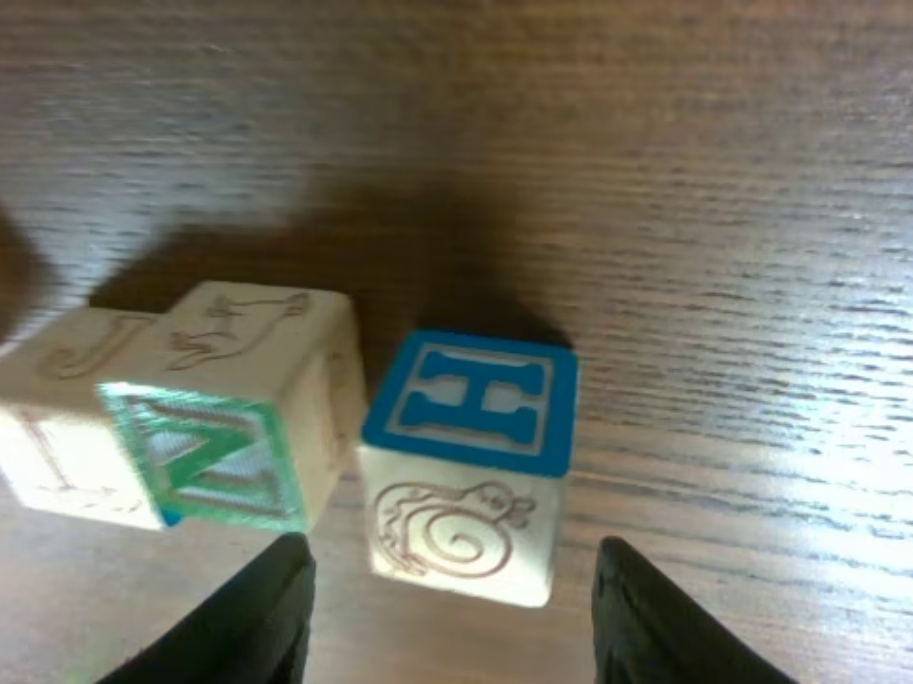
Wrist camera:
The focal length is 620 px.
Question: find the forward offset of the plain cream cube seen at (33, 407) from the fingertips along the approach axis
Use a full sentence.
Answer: The forward distance from the fingertips along the approach axis to the plain cream cube seen at (33, 407) is 1.2 centimetres.

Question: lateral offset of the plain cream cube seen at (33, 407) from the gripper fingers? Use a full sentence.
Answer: The left-right offset of the plain cream cube seen at (33, 407) with respect to the end effector is 6.6 centimetres left.

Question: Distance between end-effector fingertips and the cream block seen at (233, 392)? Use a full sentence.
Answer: The gap from the gripper tips to the cream block seen at (233, 392) is around 4.2 centimetres.

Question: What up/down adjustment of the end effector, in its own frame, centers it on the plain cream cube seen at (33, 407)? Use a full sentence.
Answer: From the hand camera's perspective, the plain cream cube seen at (33, 407) is offset from the gripper centerline by 2.1 centimetres up.

